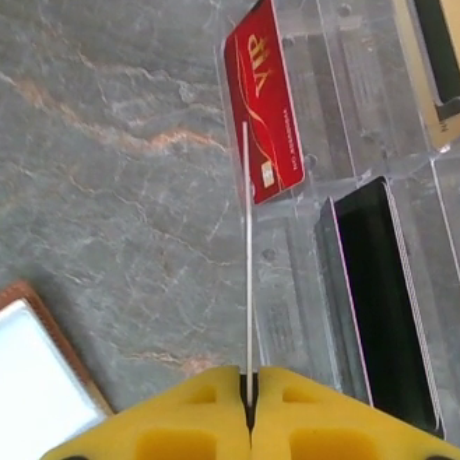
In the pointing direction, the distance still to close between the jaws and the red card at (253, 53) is 18.9 cm.
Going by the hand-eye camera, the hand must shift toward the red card up.
